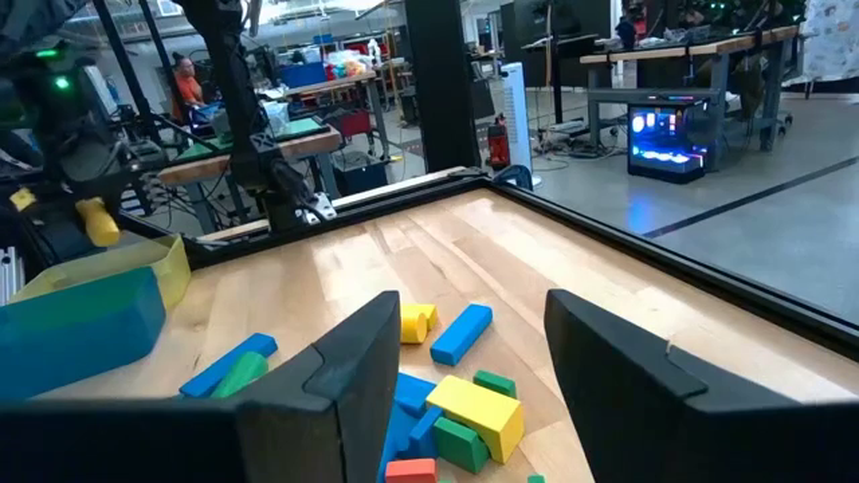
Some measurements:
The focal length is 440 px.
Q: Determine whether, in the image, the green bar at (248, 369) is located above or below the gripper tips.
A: below
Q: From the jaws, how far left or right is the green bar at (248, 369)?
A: left by 17.0 cm
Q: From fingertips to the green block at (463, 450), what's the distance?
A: 20.2 cm
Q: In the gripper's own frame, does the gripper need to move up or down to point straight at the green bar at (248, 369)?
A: down
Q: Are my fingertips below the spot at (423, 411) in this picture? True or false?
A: false
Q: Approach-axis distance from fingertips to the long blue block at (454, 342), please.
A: 23.3 cm
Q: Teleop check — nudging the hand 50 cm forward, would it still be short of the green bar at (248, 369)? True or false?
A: false
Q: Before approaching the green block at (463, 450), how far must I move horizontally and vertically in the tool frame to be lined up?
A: right by 1.2 cm, down by 16.5 cm
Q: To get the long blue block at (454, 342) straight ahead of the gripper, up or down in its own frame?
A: down
